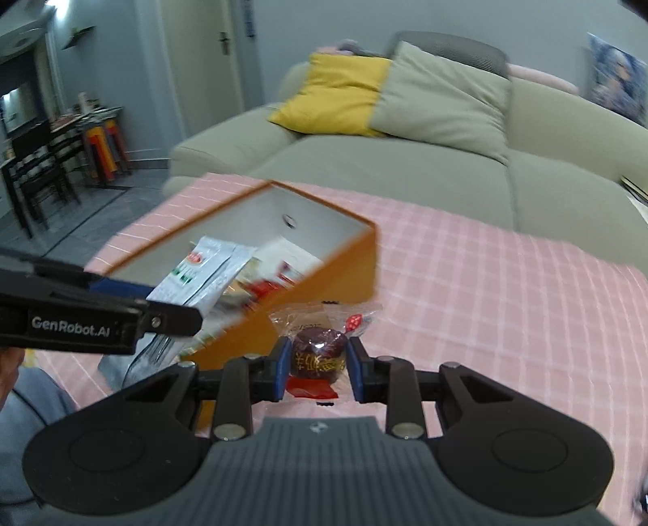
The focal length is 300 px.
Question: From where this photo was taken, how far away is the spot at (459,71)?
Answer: 80.6 cm

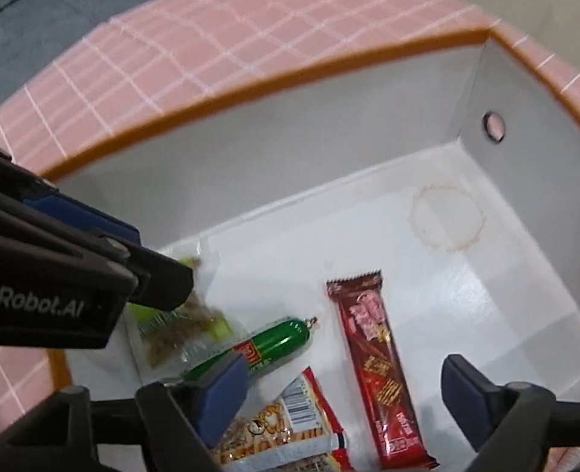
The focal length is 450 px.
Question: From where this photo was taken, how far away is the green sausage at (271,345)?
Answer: 26.1 cm

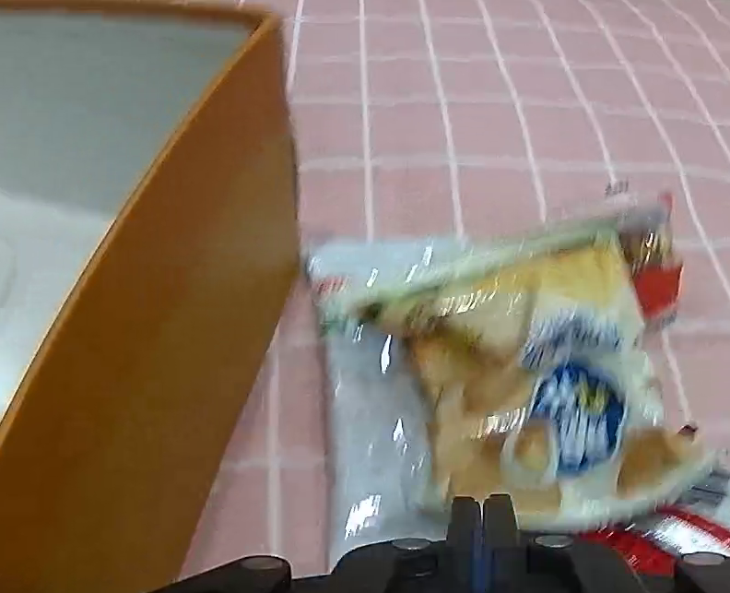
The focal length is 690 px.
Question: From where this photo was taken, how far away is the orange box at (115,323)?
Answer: 14.3 cm

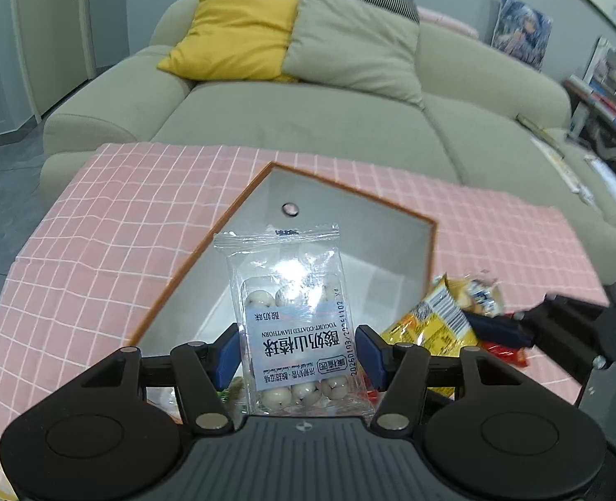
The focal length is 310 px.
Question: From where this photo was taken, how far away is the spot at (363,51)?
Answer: 78.0 cm

